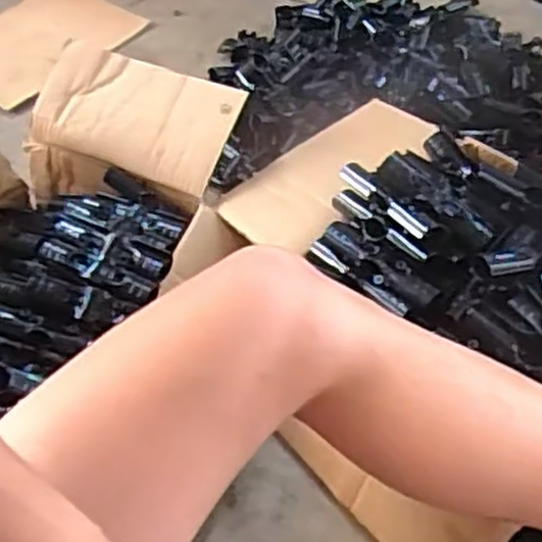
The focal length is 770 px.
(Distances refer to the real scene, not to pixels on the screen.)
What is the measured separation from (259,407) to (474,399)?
153 mm

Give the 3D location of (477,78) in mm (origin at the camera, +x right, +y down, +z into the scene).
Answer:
(286, -267, 1031)

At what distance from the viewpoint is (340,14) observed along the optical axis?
1.114 m

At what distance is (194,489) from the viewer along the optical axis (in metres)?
0.548

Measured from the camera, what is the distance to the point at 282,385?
0.558m

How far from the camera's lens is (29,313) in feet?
2.465

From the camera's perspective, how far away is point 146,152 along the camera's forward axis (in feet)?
2.887

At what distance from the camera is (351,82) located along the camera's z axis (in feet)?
3.280

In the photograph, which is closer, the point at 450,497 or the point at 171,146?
the point at 450,497

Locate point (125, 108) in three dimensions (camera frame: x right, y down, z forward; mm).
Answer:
(-174, -194, 905)

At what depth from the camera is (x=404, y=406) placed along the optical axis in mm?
568

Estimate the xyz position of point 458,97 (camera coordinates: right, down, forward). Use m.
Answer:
(0.250, -0.231, 0.996)

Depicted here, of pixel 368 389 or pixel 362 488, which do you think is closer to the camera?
pixel 368 389

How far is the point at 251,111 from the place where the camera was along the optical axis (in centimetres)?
104.2

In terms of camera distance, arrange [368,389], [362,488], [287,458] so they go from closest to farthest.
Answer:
[368,389] → [362,488] → [287,458]

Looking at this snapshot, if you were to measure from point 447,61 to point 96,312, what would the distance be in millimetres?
614

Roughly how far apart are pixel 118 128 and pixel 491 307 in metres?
0.473

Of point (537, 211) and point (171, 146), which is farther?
point (171, 146)

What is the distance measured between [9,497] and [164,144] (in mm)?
530

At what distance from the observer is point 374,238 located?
75.7 centimetres

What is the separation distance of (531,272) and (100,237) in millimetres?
427

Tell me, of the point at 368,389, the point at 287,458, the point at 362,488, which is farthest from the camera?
the point at 287,458

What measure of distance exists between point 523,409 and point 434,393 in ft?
0.221
